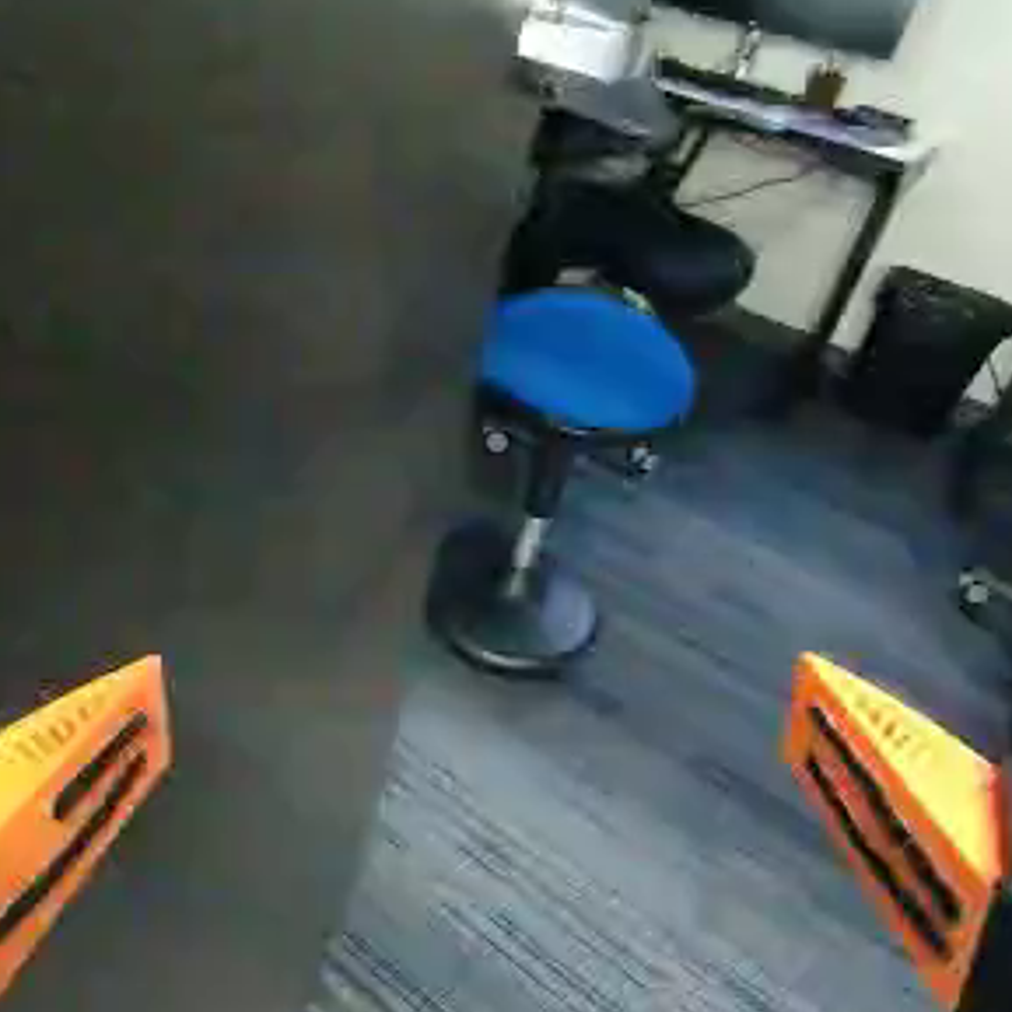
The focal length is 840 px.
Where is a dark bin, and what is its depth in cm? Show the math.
Pixel: (936, 330)
Opposite edges: (903, 429), (956, 284)
Span in pixels = sqrt((956 - 903)^2 + (429 - 284)^2) = 154 px
Actual span ≈ 43.1 cm
Distance = focal length * actual span / span in pixels = 840 * 43.1 / 154 = 235.1 cm
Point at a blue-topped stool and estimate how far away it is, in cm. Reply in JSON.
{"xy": [579, 365], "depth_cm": 115.8}
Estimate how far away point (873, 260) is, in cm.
257.0
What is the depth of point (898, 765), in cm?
14.0
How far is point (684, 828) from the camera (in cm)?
122.3
